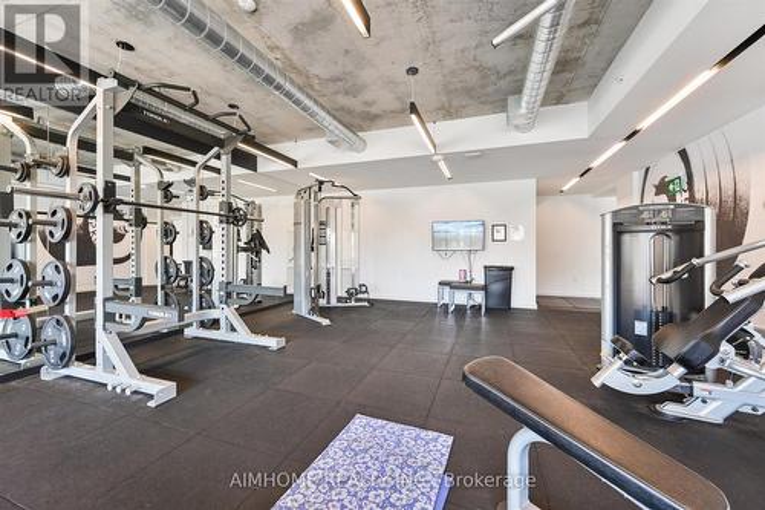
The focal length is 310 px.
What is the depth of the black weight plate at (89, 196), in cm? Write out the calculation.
Endpoints: (87, 182), (89, 215)
Real span ≈ 29.9 cm
Span in pixels = √((89 − 87)² + (215 − 182)²) = 33 px
Depth = focal length × real span ÷ span in pixels = 310 × 29.9 ÷ 33 = 280.9 cm
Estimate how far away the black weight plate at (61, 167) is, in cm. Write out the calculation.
Endpoints: (61, 154), (61, 178)
Real span ≈ 23.2 cm
Span in pixels = 178 − 154 = 24 px
Depth = focal length × real span ÷ span in pixels = 310 × 23.2 ÷ 24 = 299.7 cm
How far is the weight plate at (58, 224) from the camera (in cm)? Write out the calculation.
Endpoints: (59, 205), (59, 243)
Real span ≈ 33.4 cm
Span in pixels = 243 − 205 = 38 px
Depth = focal length × real span ÷ span in pixels = 310 × 33.4 ÷ 38 = 272.5 cm
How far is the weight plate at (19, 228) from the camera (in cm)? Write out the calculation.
Endpoints: (20, 208), (20, 243)
Real span ≈ 32.4 cm
Span in pixels = 243 − 208 = 35 px
Depth = focal length × real span ÷ span in pixels = 310 × 32.4 ÷ 35 = 287.0 cm
